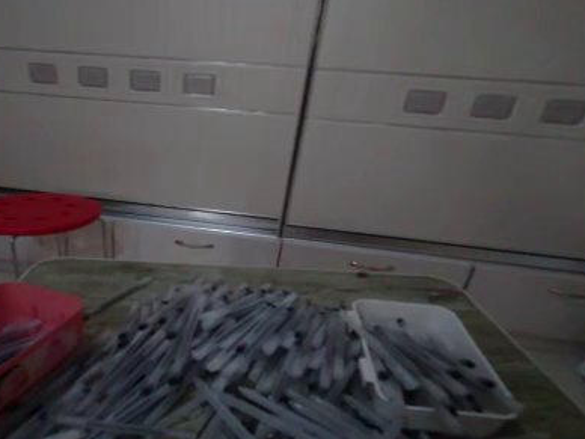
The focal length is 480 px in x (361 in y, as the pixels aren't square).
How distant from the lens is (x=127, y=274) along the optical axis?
2.376 feet

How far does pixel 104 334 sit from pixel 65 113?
3.396 feet

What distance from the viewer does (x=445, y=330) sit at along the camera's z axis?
2.091 ft

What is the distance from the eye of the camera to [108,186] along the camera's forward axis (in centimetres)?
138.3

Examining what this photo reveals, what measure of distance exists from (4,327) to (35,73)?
41.92 inches

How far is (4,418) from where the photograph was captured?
16.18 inches

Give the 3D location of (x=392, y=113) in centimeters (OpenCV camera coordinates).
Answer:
(23.0, -33.7, 119.3)

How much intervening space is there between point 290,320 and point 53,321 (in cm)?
28.9

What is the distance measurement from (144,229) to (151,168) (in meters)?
0.249

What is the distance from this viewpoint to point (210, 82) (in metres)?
1.208

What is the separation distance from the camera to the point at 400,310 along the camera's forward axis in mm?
646

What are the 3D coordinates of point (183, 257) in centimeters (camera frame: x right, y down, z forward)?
(-34.0, 15.3, 143.7)

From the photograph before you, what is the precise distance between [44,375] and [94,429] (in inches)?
3.76

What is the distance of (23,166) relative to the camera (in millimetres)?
1390

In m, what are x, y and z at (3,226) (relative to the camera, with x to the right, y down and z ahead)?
(-0.672, 0.022, 1.034)

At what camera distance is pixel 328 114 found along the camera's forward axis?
1.202m

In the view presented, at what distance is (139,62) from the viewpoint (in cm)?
119.8
